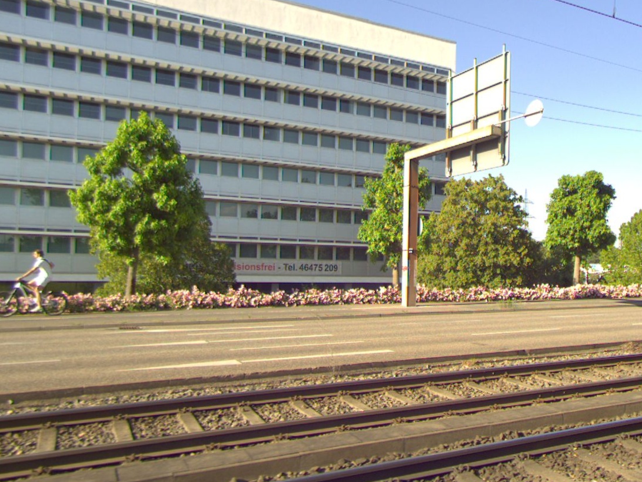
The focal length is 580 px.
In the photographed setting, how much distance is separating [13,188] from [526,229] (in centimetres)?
3881

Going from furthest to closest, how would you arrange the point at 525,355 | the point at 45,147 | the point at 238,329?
the point at 45,147
the point at 238,329
the point at 525,355

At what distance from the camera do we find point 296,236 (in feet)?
174

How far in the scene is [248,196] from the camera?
2049 inches

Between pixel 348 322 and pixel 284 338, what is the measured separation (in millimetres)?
3697

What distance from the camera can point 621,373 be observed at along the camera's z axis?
7.68 metres

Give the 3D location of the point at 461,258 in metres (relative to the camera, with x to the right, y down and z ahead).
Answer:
(10.27, 1.27, 41.34)

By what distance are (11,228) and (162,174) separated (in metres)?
30.4

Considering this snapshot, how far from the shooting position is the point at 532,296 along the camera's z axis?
83.5 feet

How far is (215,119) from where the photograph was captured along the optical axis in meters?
52.1

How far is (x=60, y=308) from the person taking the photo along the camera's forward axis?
19219 mm

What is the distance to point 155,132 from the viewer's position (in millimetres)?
21614

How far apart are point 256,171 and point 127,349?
42399 millimetres

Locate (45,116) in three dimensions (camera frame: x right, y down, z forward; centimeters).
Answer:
(-2054, -904, 4785)

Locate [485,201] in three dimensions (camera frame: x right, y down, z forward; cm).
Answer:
(1237, -283, 4224)

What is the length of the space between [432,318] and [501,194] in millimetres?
29621

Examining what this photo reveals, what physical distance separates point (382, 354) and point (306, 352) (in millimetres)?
1429

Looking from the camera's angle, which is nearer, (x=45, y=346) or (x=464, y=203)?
(x=45, y=346)

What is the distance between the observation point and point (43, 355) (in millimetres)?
10850

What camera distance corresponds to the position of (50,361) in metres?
10.3

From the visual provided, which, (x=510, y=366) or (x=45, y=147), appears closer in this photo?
(x=510, y=366)

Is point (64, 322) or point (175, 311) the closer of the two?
point (64, 322)

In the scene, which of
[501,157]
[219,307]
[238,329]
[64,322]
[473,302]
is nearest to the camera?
[238,329]
